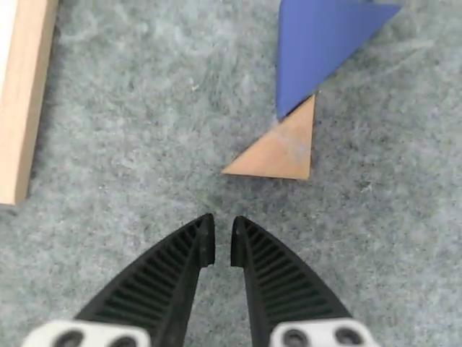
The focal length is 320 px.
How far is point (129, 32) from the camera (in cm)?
12.9
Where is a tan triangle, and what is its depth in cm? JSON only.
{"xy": [281, 152], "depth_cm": 13.0}
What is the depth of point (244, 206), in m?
0.139
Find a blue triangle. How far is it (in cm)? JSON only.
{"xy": [325, 43], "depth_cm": 12.9}
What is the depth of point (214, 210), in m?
0.137
